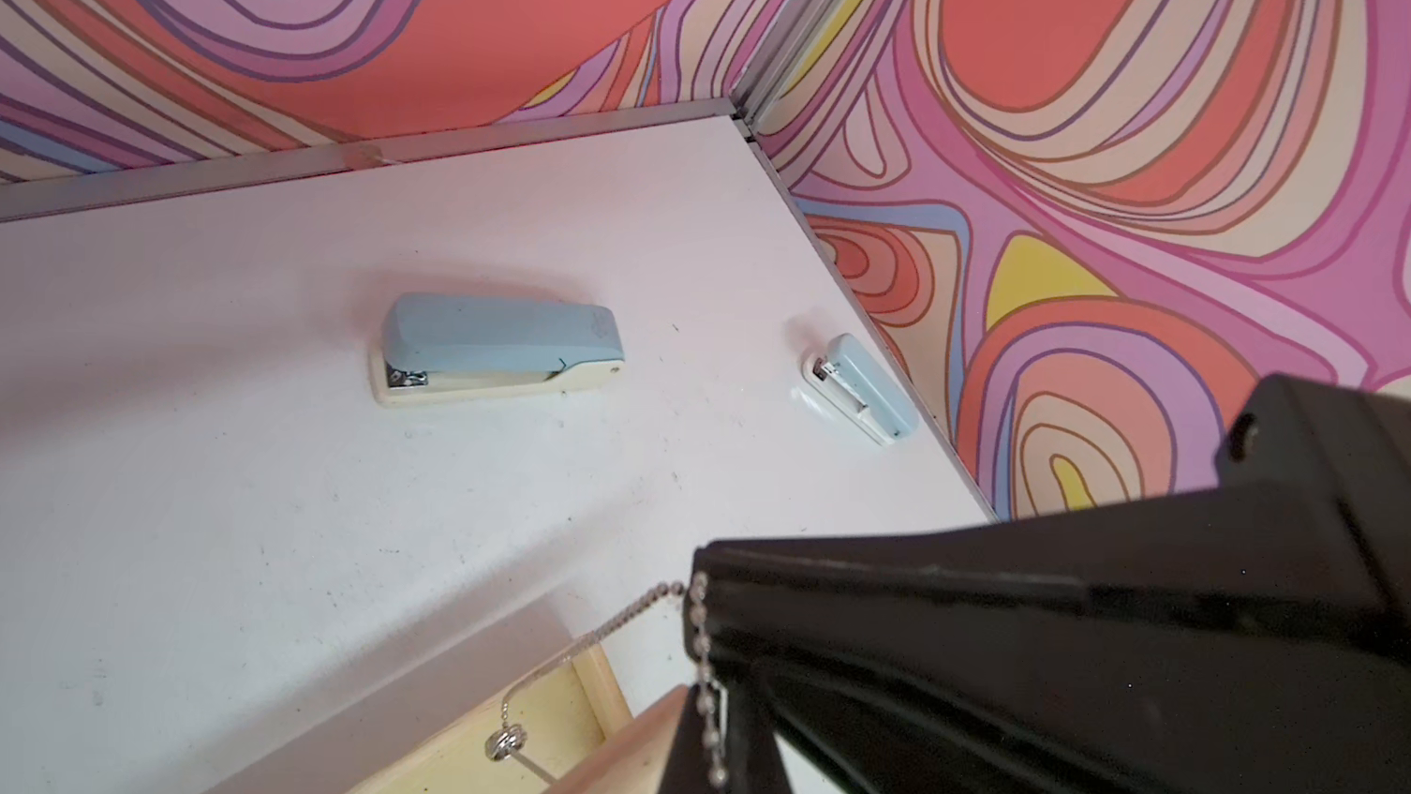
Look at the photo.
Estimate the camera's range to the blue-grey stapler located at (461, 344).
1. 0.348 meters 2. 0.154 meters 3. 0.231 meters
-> 1. 0.348 meters
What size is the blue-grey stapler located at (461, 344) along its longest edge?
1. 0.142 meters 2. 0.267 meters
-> 1. 0.142 meters
